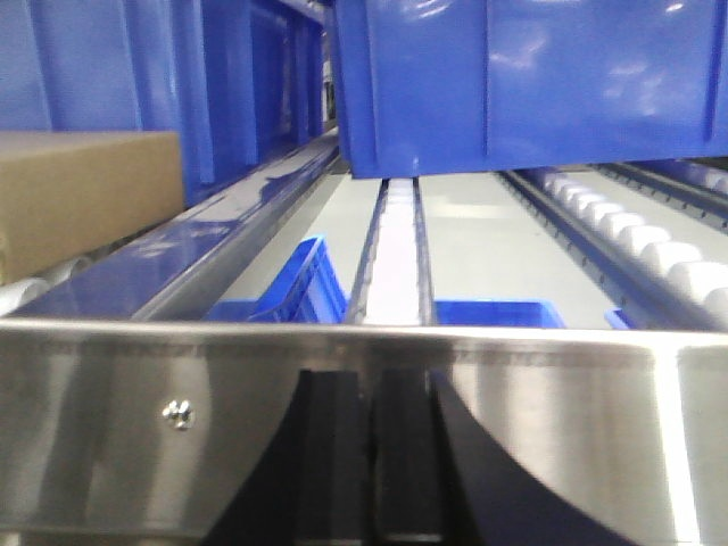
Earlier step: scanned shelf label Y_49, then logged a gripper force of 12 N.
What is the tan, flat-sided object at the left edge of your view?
It is a cardboard box.
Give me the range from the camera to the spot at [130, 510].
Somewhere near 5.8in.
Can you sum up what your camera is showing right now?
I see a shiny metal surface up close, with roller tracks on a rack behind it, blue plastic bins, a tan cardboard box on the left, and dark gripper parts at the bottom.
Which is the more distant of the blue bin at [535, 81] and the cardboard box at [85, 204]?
It's the blue bin.
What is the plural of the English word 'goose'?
Geese
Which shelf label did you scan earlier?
Y_49
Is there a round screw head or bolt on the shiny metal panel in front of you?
Yes, there is.
